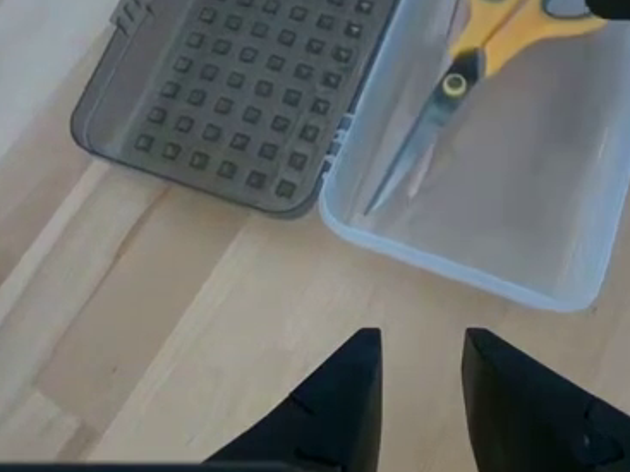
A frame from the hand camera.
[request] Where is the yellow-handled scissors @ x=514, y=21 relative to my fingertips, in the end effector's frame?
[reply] Right by 61 millimetres / up by 76 millimetres / forward by 203 millimetres.
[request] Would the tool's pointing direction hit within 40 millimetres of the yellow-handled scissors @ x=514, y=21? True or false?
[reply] False.
